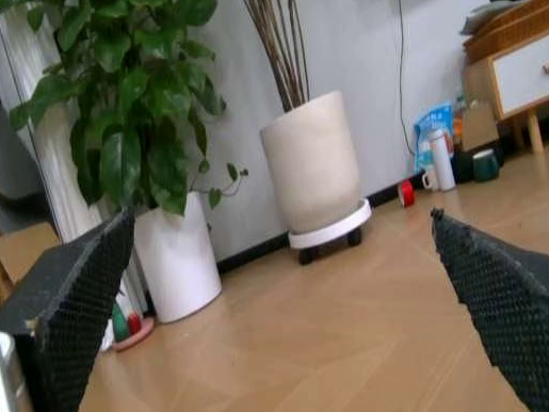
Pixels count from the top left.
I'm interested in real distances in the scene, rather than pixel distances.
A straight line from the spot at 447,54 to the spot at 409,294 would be 1.4 metres long.
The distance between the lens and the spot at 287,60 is 1.6 metres.
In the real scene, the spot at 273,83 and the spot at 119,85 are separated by 0.9 metres, point to point.
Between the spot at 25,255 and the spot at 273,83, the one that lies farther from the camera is the spot at 273,83.
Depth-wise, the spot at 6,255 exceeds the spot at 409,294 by 0.4 metres.
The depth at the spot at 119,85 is 1.4 metres.
